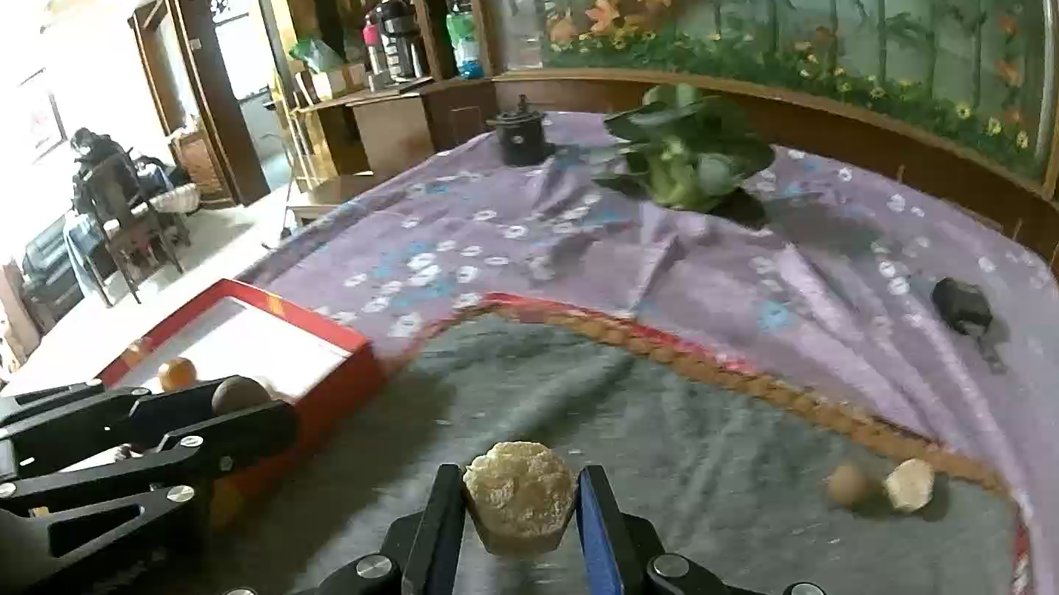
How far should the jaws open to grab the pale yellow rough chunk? 2.7 centimetres.
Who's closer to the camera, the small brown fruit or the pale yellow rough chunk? The pale yellow rough chunk.
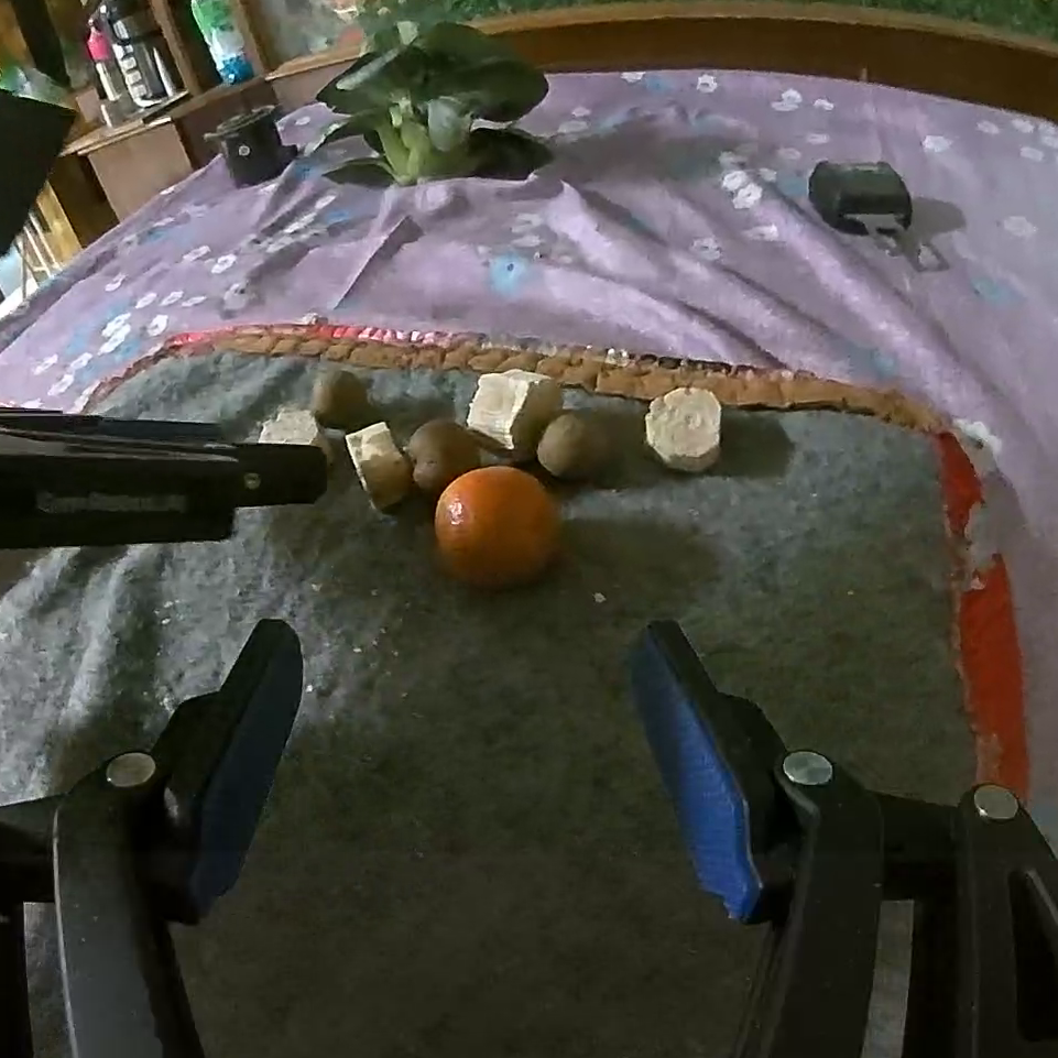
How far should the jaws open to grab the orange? 3.4 centimetres.
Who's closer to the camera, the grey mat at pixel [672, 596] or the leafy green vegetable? The grey mat.
